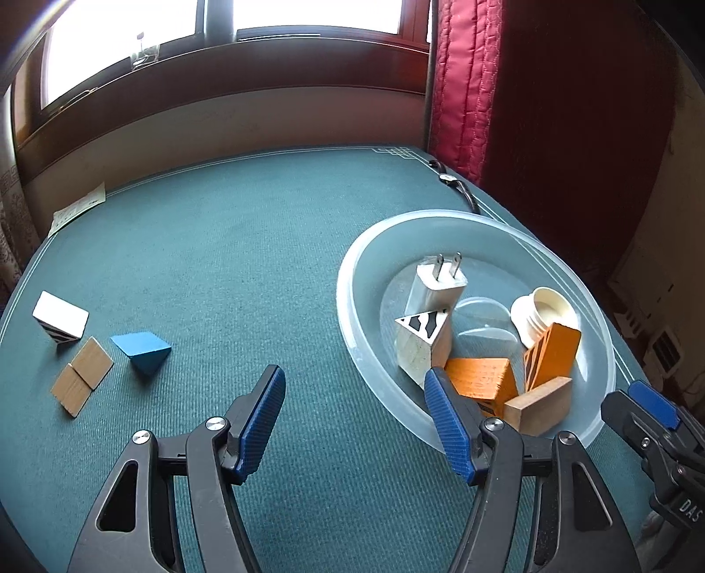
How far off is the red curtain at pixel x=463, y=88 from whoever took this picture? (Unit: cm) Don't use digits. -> Thirty-three centimetres
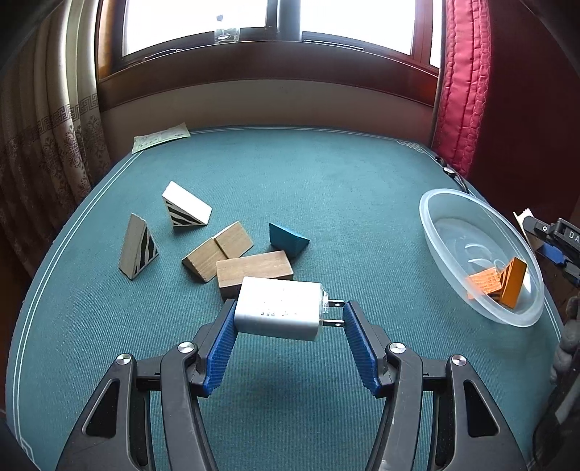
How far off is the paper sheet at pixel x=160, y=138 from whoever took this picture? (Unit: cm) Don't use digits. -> Forty-two centimetres
